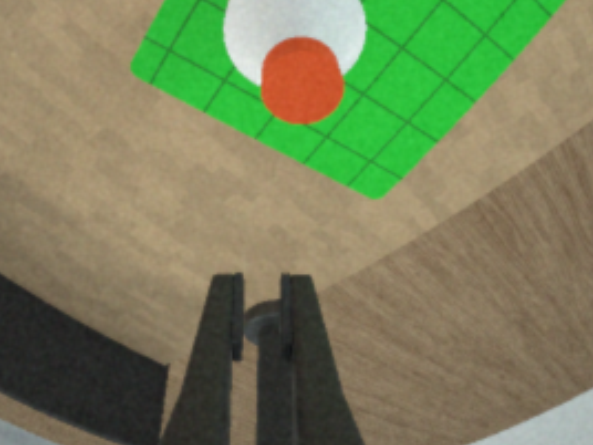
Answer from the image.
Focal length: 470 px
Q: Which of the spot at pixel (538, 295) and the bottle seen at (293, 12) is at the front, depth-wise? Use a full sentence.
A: The spot at pixel (538, 295) and the bottle seen at (293, 12) differ in depth, and the closer of them is the bottle seen at (293, 12).
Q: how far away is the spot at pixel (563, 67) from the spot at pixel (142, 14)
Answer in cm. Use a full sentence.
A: Between the spot at pixel (142, 14) and the spot at pixel (563, 67), the distance is 35.3 centimeters.
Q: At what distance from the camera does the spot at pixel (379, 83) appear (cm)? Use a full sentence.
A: Looking through the camera, the spot at pixel (379, 83) is about 35.3 centimeters away.
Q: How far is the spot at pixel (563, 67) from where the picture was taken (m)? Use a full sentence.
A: The spot at pixel (563, 67) lies at roughly 0.350 meters from the camera.
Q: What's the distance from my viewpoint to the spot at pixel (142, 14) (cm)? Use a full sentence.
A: In this image, the depth of the spot at pixel (142, 14) is roughly 30.3 centimeters.
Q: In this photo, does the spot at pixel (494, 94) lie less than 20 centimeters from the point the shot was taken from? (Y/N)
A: N
